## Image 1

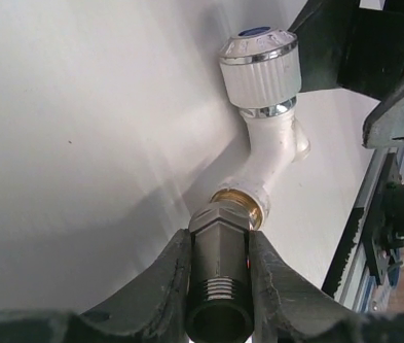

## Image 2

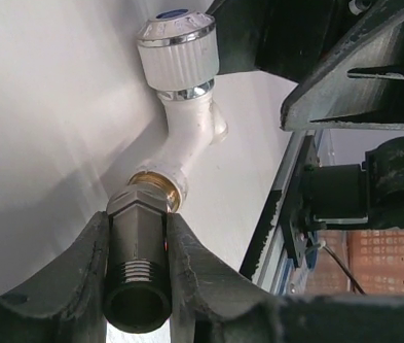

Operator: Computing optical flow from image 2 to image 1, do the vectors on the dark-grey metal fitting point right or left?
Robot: Right.
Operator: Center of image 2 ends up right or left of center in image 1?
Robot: Right.
